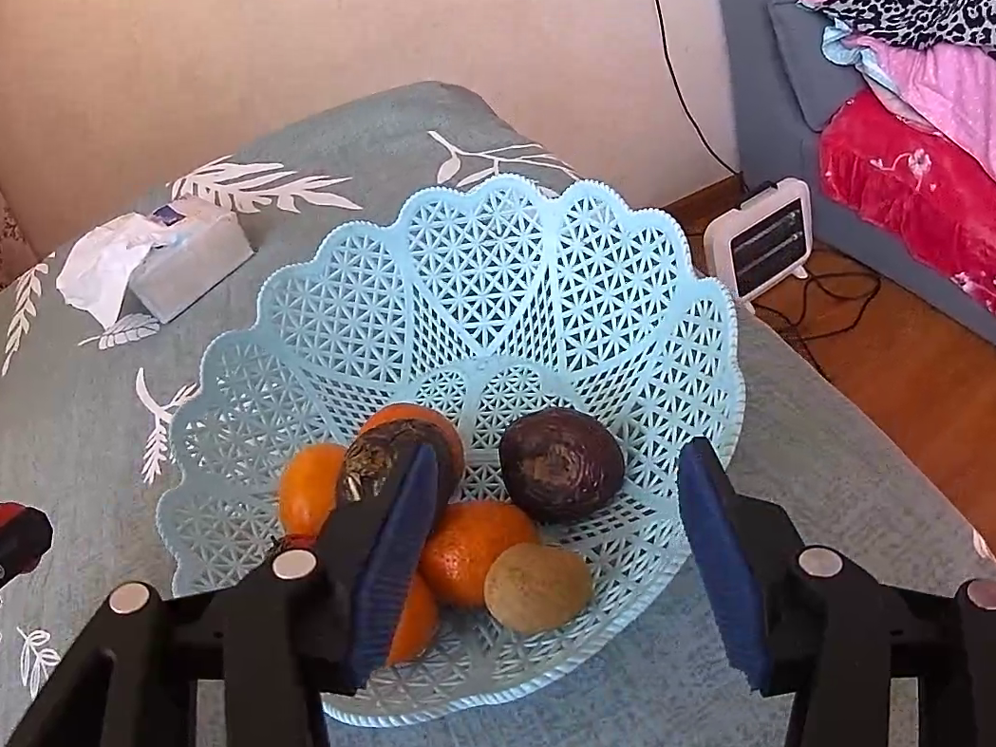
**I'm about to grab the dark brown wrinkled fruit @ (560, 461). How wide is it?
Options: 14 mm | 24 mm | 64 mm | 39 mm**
39 mm

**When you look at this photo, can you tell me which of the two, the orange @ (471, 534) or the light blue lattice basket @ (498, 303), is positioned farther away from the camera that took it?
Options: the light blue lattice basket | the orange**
the light blue lattice basket

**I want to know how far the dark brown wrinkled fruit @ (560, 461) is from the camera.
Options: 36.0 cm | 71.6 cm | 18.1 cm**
18.1 cm

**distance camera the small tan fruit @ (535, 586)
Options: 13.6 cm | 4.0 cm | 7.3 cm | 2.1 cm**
13.6 cm

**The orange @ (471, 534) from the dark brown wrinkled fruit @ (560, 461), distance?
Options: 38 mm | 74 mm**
38 mm

